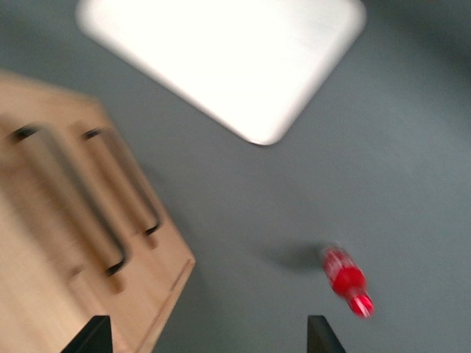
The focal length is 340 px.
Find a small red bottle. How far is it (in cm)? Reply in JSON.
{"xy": [346, 279], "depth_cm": 49.7}
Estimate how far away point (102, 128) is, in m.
0.55
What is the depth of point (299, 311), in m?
0.63
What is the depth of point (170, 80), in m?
0.56
